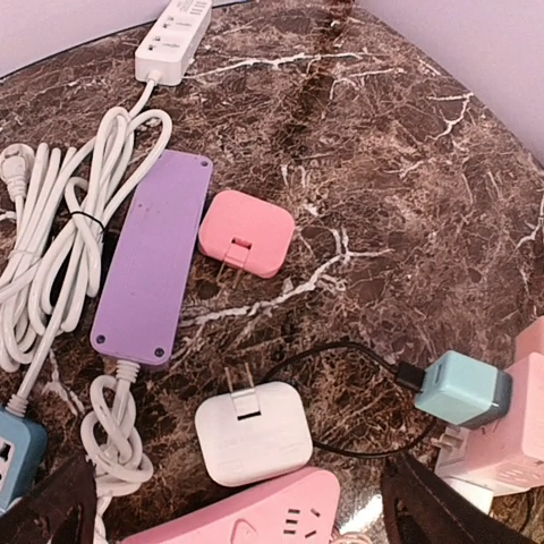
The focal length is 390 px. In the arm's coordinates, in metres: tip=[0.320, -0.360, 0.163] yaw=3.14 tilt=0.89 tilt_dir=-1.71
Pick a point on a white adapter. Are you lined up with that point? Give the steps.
White adapter: pixel (253, 431)
Where the gripper would land if lowered vertically: (206, 465)
Offset right in the picture ≈ 0.027 m
Offset up in the picture ≈ 0.020 m
Picture right, in the arm's axes = (cos(yaw), sin(yaw)) = (cos(3.14), sin(3.14)) = (-1.000, 0.002)
Picture up, in the arm's axes = (-sin(yaw), cos(yaw)) = (-0.002, -1.000)
Move = offset right * picture right + offset up * picture up = 0.027 * (-1.000, 0.002) + 0.020 * (-0.002, -1.000) = (-0.027, -0.020) m
New position = tip + move = (0.320, -0.360) + (-0.027, -0.020) = (0.293, -0.380) m
Length of the move = sqrt((-0.027)^2 + (-0.020)^2) = 0.034 m
Lined up (within 0.02 m)? 0.034 >= 0.02, so no
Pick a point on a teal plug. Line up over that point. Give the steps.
Teal plug: pixel (465, 391)
Where the gripper would land if lowered vertically: (206, 465)
Offset right in the picture ≈ 0.125 m
Offset up in the picture ≈ 0.027 m
Picture right, in the arm's axes = (cos(yaw), sin(yaw)) = (cos(3.14), sin(3.14)) = (-1.000, 0.002)
Picture up, in the arm's axes = (-sin(yaw), cos(yaw)) = (-0.002, -1.000)
Move = offset right * picture right + offset up * picture up = 0.125 * (-1.000, 0.002) + 0.027 * (-0.002, -1.000) = (-0.125, -0.027) m
New position = tip + move = (0.320, -0.360) + (-0.125, -0.027) = (0.195, -0.387) m
Length of the move = sqrt((-0.125)^2 + (-0.027)^2) = 0.128 m
Already lined up (within 0.02 m)? 0.128 >= 0.02, so no
